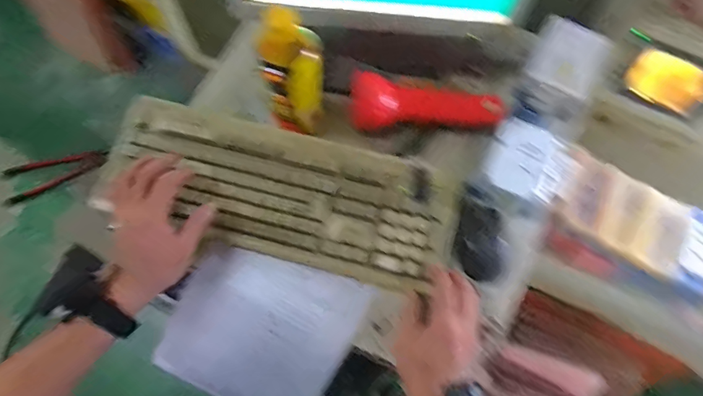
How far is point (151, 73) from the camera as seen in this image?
82.12 inches

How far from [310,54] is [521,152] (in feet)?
0.98

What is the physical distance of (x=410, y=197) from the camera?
601mm

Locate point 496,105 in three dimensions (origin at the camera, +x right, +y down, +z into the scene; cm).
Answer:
(20.8, -13.3, 67.0)

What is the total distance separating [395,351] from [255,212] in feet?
0.81

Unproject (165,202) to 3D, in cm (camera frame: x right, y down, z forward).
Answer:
(-22.0, 0.5, 55.3)

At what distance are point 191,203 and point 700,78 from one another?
2.597 feet

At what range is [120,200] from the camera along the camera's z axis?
544 millimetres

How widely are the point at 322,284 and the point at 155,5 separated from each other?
1.64 metres

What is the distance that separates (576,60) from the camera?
1.958ft

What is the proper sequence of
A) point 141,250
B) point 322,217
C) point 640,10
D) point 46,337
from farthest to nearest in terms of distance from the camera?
point 640,10, point 322,217, point 141,250, point 46,337

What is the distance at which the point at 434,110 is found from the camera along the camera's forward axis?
2.164ft

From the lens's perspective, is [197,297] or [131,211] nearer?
[131,211]

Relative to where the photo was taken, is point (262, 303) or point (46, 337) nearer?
point (46, 337)

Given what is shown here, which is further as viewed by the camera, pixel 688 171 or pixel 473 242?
pixel 688 171

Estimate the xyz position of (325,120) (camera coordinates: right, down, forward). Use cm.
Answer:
(-3.8, -11.4, 68.3)

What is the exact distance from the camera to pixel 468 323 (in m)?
0.52

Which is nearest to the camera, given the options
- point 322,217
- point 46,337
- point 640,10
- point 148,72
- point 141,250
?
point 46,337

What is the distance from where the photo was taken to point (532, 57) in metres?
0.60

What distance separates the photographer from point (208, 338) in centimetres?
62.6

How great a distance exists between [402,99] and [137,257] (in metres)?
0.39

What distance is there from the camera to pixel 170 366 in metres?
0.62

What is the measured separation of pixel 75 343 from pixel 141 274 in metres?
0.09
